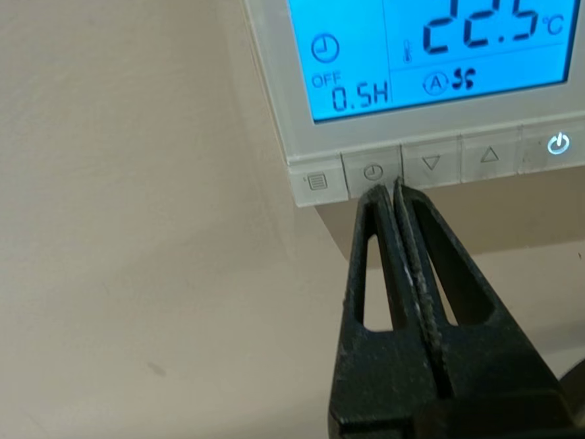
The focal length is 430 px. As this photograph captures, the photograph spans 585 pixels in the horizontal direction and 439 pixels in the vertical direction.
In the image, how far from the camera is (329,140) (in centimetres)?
11.0

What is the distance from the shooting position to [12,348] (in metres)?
0.195

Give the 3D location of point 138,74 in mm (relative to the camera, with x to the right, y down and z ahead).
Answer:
(-41, -39, 120)

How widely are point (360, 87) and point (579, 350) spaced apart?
166mm

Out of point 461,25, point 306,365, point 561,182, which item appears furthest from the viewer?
point 306,365

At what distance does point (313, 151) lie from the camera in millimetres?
112

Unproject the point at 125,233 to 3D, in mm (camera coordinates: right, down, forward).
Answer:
(-57, 5, 154)

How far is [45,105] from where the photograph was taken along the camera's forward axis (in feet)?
0.417

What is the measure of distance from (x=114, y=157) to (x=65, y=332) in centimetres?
9.3

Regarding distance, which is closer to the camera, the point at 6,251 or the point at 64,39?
the point at 64,39

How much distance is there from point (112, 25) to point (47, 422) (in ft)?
0.692

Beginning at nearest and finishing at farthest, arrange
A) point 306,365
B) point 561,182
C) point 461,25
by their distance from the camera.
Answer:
1. point 461,25
2. point 561,182
3. point 306,365

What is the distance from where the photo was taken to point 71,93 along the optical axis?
0.125 metres

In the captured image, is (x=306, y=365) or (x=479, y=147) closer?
(x=479, y=147)

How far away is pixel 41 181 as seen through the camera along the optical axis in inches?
5.61

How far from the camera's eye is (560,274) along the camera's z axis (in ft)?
0.508

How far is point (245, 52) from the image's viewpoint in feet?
0.376

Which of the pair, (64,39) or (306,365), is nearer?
(64,39)

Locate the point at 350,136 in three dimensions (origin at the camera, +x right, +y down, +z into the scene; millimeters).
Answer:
(15, -21, 109)

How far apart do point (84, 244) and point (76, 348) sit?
0.207 ft

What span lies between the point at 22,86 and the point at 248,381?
149 mm

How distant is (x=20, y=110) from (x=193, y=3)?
0.060 metres

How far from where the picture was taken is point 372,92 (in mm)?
103
